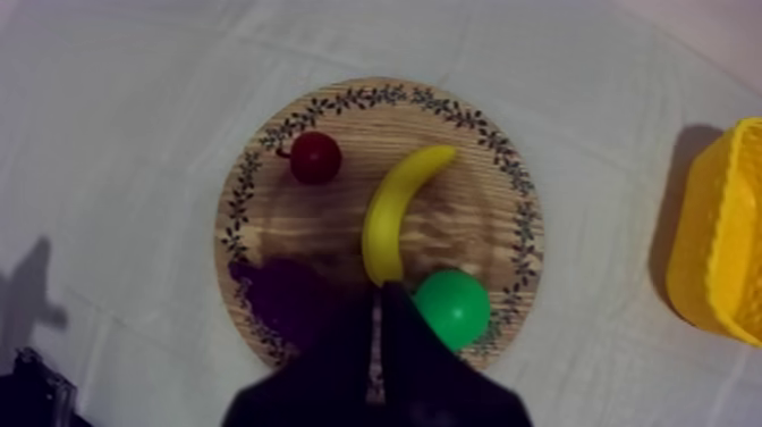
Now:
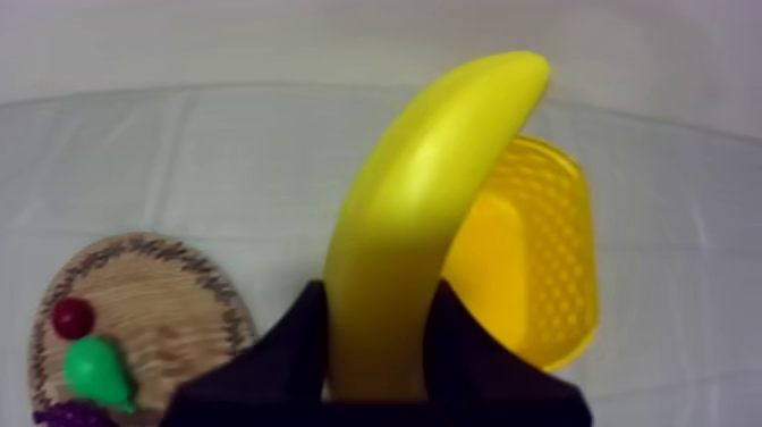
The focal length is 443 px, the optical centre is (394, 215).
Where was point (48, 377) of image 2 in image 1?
[247, 221]
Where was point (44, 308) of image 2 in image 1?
[264, 136]
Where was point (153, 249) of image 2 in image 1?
[444, 109]
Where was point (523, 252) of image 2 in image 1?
[752, 238]
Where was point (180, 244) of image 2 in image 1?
[478, 114]
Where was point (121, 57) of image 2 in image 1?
out of view
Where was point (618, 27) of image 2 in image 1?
out of view
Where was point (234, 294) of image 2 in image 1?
[531, 186]
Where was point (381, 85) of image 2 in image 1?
[678, 38]
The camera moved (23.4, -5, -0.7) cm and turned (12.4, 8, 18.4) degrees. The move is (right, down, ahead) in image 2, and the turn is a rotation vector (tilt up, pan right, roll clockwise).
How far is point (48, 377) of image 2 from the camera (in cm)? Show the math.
Same point in image 1: (247, 221)
Lens distortion: too large to triangulate
Depth ~ 36.9 cm
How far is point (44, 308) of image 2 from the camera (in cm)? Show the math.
Same point in image 1: (264, 136)
Lens distortion: too large to triangulate
Depth ~ 39.5 cm
